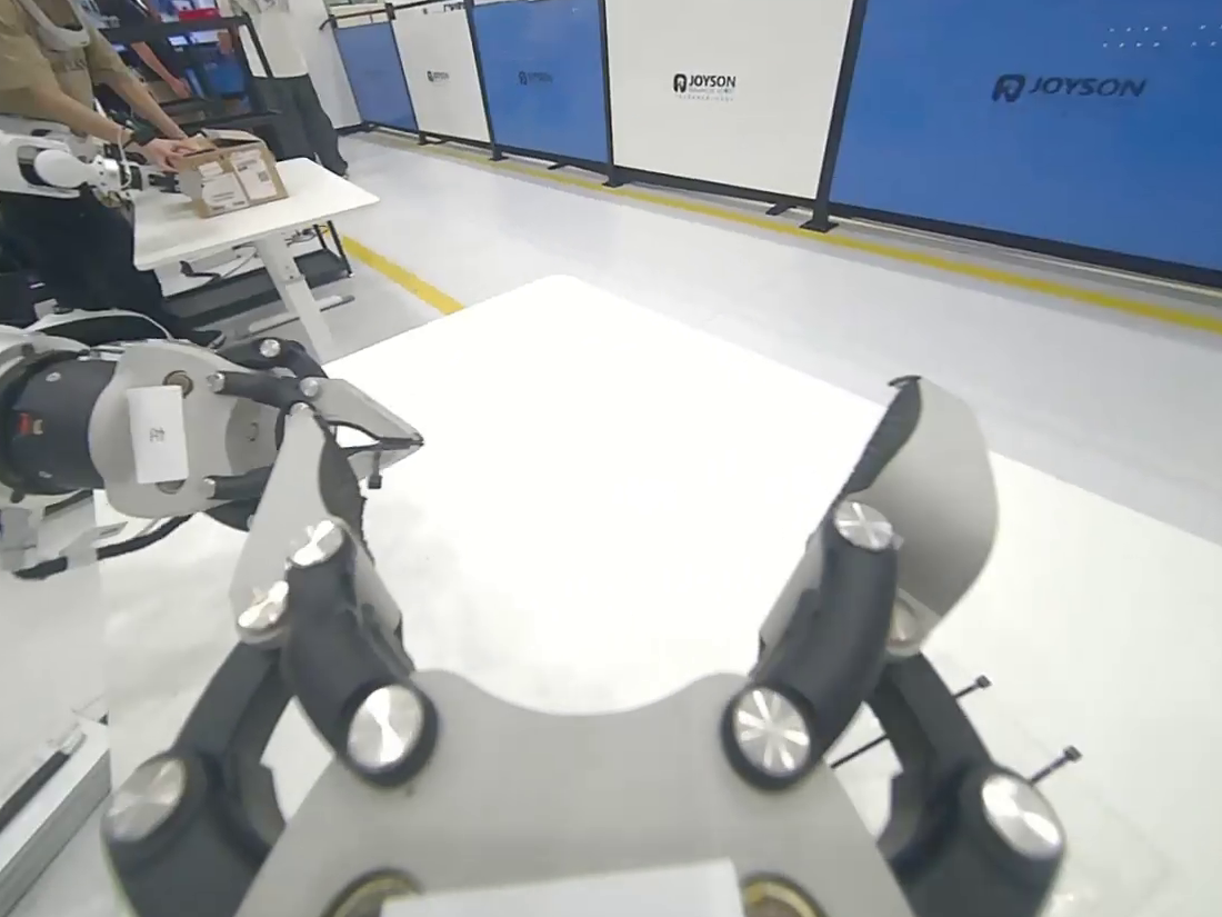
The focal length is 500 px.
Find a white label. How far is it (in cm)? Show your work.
Pixel: (156, 408)
Endpoints: (153, 386), (163, 482)
Apparent size = √((163 - 153)² + (482 - 386)²) = 97 px
Real size ≈ 4.1 cm
Depth = focal length × real size / apparent size = 500 × 4.1 / 97 = 21.1 cm
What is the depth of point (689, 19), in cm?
228.9
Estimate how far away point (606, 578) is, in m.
0.345
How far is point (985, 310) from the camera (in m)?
1.652
